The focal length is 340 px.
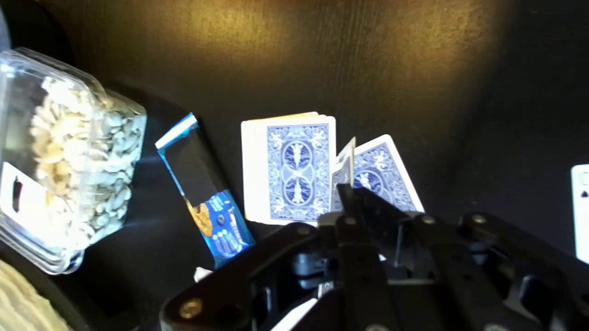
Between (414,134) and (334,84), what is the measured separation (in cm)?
7.2

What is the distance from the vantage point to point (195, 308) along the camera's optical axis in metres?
0.09

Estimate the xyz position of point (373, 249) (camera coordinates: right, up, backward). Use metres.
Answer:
(0.023, -0.025, -0.102)

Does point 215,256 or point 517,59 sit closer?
point 517,59

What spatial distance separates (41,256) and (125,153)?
4.69 inches

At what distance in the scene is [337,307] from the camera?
0.09 metres

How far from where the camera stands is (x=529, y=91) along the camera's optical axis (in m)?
0.22

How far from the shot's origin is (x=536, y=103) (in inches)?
8.49

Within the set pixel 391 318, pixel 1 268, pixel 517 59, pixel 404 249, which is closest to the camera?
pixel 391 318

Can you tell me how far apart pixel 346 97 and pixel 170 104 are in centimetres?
17.2

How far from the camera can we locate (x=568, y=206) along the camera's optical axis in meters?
0.21

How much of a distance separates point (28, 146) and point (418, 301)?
0.37 meters

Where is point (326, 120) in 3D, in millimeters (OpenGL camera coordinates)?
(23, 37, -265)

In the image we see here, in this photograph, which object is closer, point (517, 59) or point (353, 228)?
point (353, 228)

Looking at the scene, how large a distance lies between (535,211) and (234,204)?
0.23 meters

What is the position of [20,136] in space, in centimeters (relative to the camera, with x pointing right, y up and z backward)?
(-26.3, 3.0, -32.2)

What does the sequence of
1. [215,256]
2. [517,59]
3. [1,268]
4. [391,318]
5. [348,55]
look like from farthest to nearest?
[1,268] → [215,256] → [348,55] → [517,59] → [391,318]

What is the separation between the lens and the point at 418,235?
0.12 metres

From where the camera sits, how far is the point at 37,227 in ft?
1.02

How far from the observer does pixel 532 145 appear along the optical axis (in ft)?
0.72

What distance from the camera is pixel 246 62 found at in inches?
11.45

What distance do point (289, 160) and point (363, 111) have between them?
0.235 ft
